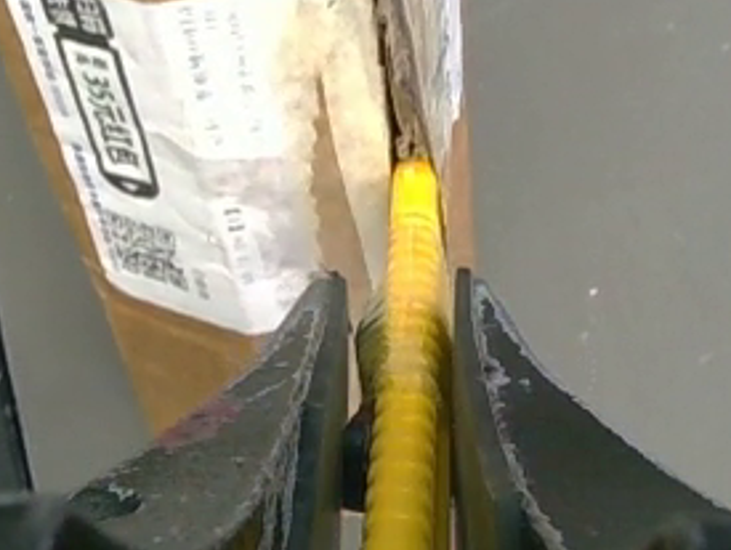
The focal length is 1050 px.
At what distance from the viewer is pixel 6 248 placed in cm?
29.8

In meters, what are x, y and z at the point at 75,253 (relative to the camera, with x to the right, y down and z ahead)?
(-0.083, -0.007, 0.305)

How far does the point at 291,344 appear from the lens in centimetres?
11.7

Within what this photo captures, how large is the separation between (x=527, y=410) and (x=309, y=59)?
8.3 cm

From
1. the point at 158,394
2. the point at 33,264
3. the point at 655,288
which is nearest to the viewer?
the point at 158,394

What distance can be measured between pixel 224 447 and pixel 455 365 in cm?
3.8

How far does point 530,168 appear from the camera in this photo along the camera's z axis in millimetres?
364

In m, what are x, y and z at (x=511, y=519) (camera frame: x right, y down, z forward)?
(0.010, 0.017, 0.073)

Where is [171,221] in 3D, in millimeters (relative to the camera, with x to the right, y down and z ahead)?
(-35, -10, 191)

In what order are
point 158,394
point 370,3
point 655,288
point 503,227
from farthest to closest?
1. point 655,288
2. point 503,227
3. point 158,394
4. point 370,3

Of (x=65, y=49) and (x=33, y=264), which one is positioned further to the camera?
(x=33, y=264)

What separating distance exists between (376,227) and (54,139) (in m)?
0.060

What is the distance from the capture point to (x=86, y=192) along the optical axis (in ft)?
0.643

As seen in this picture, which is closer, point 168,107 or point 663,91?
point 168,107

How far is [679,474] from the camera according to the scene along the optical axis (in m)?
0.380

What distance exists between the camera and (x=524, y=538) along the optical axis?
0.221ft

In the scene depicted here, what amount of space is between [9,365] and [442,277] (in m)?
0.184

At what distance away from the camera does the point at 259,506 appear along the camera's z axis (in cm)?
7.6

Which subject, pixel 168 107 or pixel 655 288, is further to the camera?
pixel 655 288

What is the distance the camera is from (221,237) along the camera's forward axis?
188 millimetres

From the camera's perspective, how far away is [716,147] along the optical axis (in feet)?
1.300

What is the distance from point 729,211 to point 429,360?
299mm

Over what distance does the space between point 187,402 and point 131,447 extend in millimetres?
77
